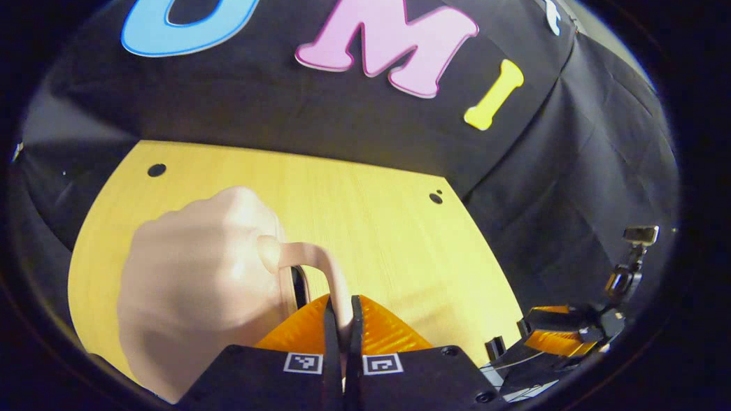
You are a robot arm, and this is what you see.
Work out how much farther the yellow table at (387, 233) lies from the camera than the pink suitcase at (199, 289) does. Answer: Looks like 0.380 metres.
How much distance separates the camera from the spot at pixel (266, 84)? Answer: It's about 0.359 metres away.
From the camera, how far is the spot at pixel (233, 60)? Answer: I'd estimate 0.287 metres.
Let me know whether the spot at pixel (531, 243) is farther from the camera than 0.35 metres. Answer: Yes.
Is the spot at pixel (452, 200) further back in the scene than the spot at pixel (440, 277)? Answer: Yes.
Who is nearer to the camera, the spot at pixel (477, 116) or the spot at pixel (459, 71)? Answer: The nearer one is the spot at pixel (459, 71).
